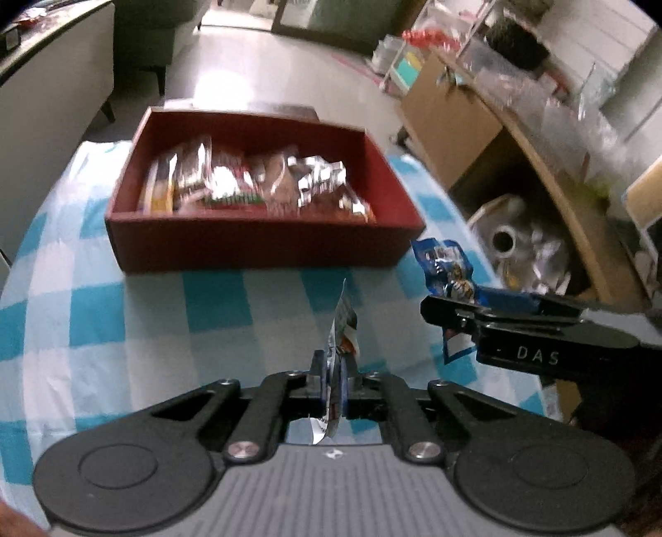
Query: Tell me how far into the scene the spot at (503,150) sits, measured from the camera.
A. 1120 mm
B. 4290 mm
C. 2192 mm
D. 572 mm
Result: D.
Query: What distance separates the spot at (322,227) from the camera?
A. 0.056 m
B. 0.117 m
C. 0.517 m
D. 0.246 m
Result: D.
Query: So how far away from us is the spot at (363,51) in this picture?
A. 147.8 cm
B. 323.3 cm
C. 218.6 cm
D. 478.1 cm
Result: A.
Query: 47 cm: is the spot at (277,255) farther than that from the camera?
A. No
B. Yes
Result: A.
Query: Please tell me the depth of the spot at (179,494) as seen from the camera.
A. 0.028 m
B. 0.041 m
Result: B.
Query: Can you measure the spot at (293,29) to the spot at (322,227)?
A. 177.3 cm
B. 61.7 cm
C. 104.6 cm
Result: A.
